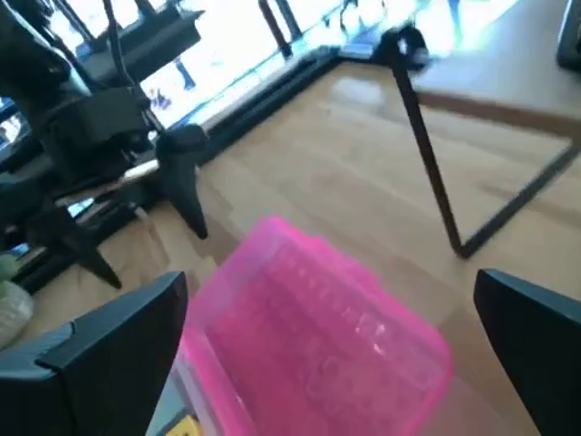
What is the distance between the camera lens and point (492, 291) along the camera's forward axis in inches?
3.83

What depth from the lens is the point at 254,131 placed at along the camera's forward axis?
64.5cm

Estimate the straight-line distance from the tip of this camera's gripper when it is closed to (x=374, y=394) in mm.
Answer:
175

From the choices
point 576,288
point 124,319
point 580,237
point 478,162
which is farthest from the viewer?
point 478,162

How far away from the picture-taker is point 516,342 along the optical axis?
0.290 feet

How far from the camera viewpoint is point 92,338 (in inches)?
2.69

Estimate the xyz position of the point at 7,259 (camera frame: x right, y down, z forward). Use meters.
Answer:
(-0.363, 0.054, 0.507)

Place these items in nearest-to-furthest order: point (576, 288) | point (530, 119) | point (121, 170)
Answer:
point (530, 119), point (576, 288), point (121, 170)

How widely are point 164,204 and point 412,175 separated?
38.0 cm

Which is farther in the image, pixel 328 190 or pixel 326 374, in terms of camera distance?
pixel 328 190

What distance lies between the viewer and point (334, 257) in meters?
0.33

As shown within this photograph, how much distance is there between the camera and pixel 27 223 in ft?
0.99

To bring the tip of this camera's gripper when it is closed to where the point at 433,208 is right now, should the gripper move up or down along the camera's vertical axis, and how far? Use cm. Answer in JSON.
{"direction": "up", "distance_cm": 2.7}

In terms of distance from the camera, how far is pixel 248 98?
71.3 centimetres

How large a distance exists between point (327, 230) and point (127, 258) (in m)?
0.30

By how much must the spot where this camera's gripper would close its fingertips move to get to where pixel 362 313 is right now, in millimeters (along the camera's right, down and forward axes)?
(42, 53, 187)

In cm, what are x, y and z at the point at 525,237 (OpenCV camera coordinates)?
(17.2, 1.5, 28.3)

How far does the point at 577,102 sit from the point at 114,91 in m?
0.30

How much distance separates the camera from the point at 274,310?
1.115 ft

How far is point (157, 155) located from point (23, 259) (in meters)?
0.41

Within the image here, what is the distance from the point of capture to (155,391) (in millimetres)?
89

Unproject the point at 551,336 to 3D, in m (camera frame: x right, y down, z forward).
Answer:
(0.053, 0.024, 0.078)

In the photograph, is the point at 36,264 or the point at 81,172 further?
the point at 36,264

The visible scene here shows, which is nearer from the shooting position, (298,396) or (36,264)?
(298,396)

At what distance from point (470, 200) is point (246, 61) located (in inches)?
123.32

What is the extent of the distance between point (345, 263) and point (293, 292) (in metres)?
0.06

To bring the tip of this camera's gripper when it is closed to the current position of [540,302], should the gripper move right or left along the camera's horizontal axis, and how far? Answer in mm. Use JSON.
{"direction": "right", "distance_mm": 40}
